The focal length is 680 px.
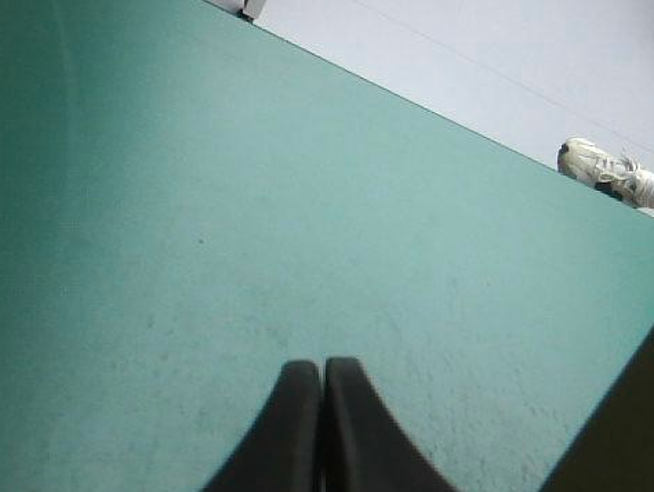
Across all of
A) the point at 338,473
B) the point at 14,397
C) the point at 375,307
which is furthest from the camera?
the point at 375,307

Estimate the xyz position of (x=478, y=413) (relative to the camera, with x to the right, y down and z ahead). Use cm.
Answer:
(10.0, 11.1, 45.9)

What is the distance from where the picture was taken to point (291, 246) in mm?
465

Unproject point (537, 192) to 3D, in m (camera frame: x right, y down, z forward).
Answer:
(0.200, -0.051, 0.653)

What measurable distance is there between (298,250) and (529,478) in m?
0.210

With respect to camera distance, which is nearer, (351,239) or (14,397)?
(14,397)

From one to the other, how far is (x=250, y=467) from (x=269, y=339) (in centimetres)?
33.3

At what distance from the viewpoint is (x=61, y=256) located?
0.378m

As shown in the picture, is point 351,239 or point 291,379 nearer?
point 291,379

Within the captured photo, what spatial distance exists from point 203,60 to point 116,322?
24.6 cm

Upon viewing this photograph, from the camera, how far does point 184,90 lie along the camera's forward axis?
1.643ft

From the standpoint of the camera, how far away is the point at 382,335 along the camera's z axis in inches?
18.06

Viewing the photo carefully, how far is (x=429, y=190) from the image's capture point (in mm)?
575

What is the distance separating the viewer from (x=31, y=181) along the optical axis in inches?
15.59

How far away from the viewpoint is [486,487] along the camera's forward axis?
42.9 centimetres

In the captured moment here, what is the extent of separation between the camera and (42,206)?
39.0 centimetres

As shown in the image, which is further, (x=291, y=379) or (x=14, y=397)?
(x=14, y=397)

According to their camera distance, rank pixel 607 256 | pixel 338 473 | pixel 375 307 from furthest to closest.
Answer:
pixel 607 256 → pixel 375 307 → pixel 338 473

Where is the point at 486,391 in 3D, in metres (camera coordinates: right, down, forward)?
(0.109, 0.100, 0.474)

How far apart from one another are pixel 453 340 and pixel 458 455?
8.4cm

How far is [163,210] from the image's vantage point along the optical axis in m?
0.430

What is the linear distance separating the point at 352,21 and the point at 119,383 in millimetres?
2110

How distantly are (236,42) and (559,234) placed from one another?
0.336 m
